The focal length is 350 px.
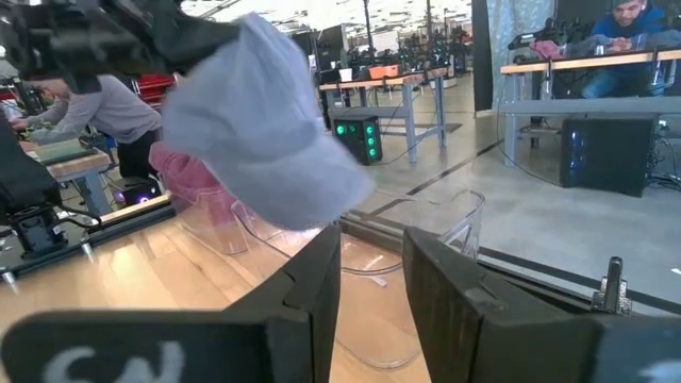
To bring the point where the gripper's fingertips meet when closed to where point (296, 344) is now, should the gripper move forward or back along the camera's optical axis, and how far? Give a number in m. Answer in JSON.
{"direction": "back", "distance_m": 0.063}

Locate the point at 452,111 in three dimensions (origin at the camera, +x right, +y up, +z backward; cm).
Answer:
(171.7, 118.7, -519.5)

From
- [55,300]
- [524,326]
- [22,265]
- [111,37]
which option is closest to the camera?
[524,326]

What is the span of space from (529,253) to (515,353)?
207.3 cm

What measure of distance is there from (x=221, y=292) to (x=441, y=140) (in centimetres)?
381.3

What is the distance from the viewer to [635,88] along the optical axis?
2355mm

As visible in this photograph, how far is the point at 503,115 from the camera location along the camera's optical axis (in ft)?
9.995

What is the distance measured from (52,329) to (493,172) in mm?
3180

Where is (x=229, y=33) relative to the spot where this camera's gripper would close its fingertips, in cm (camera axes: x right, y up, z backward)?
(-12.3, 17.8, -24.2)

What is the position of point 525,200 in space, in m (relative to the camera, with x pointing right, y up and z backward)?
(1.301, -0.075, -2.397)

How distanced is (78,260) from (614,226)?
246.8 centimetres

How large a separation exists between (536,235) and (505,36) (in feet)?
12.133

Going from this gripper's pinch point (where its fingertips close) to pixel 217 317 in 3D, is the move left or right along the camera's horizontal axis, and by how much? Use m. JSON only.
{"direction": "left", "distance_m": 0.023}

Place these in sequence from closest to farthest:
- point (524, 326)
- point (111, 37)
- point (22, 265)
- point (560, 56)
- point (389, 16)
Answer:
point (524, 326), point (111, 37), point (22, 265), point (560, 56), point (389, 16)

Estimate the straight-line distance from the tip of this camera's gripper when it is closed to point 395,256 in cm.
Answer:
35.2

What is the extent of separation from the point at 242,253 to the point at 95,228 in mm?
351

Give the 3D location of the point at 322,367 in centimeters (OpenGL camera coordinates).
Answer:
(-0.4, -3.9, -7.5)

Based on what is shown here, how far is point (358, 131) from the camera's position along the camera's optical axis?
351.8 cm

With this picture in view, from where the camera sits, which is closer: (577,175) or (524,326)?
(524,326)

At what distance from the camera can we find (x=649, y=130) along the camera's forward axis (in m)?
2.065

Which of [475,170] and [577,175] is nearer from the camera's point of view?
[577,175]

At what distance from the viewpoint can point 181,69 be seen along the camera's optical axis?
1.171 ft

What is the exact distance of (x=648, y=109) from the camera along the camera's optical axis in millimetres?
2215

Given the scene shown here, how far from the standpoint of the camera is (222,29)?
13.95 inches

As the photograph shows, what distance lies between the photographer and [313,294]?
0.063 m

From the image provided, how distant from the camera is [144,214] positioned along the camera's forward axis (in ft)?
2.296

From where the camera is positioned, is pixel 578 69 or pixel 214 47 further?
pixel 578 69
